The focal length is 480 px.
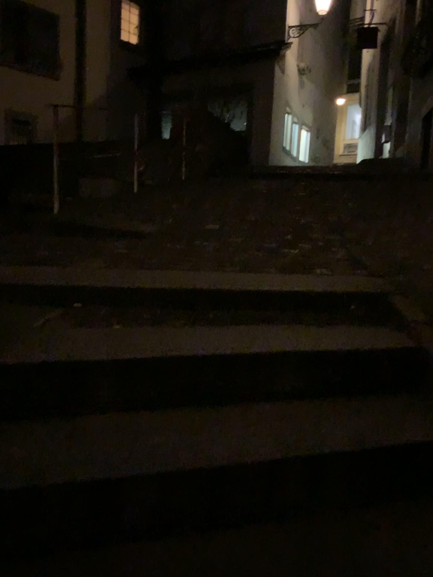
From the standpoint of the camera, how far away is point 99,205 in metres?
4.06

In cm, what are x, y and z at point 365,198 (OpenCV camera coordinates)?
(141, -79, 448)

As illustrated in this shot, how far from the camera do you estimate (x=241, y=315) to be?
6.10 ft

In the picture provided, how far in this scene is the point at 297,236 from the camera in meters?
3.15

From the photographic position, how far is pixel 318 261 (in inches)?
103

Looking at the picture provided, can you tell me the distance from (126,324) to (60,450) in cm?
59

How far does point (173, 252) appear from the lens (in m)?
2.66

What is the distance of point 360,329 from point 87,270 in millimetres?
1252

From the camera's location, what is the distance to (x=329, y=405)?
59.2 inches

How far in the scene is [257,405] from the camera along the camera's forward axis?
4.85ft

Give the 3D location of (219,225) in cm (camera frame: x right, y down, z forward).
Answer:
(2, -41, 340)

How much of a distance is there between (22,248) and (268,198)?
253cm

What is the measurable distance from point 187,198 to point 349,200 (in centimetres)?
150

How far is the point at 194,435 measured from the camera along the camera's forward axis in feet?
4.33

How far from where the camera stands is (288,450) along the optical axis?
1.28m

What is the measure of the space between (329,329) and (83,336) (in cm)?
90

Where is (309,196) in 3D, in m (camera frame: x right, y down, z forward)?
(0.91, -0.84, 4.67)

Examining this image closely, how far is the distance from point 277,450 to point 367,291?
1.13 m
